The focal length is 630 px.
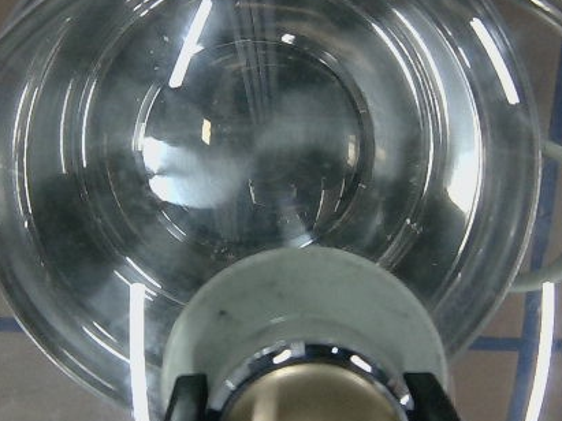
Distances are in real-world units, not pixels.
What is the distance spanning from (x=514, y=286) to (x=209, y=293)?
17.7 cm

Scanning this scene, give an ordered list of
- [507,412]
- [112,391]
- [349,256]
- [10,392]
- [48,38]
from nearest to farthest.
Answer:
[349,256] < [48,38] < [112,391] < [10,392] < [507,412]

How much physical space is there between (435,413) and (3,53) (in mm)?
156

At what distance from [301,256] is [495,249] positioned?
0.143 meters

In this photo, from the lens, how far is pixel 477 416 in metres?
0.453

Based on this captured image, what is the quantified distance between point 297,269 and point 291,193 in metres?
0.139

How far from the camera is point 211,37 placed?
0.805 ft

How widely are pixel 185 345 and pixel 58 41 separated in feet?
0.364

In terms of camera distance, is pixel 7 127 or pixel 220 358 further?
pixel 7 127

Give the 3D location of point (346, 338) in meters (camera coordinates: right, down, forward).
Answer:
(0.015, 0.029, 0.146)

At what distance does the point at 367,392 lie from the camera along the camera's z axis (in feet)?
0.449

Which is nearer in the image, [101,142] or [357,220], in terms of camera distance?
[101,142]

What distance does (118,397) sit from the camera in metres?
0.261

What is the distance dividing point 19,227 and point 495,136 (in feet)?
0.644

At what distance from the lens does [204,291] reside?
0.545 ft

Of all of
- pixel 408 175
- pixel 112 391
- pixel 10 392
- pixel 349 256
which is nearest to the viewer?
pixel 349 256

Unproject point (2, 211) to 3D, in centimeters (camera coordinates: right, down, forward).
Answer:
(-10.7, 0.0, 24.1)

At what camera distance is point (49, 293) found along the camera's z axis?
0.267 metres

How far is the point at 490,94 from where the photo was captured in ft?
0.809

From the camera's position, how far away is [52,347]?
0.867 ft

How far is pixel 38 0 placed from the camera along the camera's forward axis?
7.21 inches

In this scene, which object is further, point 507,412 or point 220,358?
point 507,412

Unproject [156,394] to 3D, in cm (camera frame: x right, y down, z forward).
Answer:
(-5.0, 7.4, 25.9)
